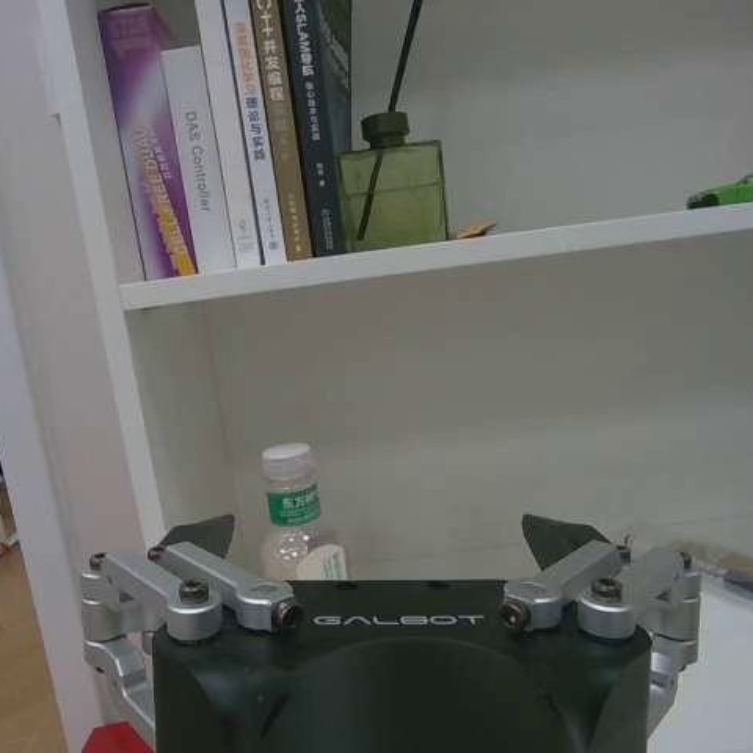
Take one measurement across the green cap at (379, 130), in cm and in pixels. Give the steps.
Actual size ≈ 4.0 cm
Edge pixels: (362, 133), (409, 126)
Size in the image = √((409 − 362)² + (133 − 126)²) = 48 px
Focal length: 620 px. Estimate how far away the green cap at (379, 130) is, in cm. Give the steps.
Distance from the camera = focal length × actual size / size in the image = 620 × 4.0 / 48 = 51.7 cm
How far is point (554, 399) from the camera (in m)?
0.688
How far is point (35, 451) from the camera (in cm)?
70.0
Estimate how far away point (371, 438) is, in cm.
69.6
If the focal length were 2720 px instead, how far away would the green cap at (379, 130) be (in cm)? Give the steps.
Distance from the camera = focal length × actual size / size in the image = 2720 × 4.0 / 48 = 226.7 cm
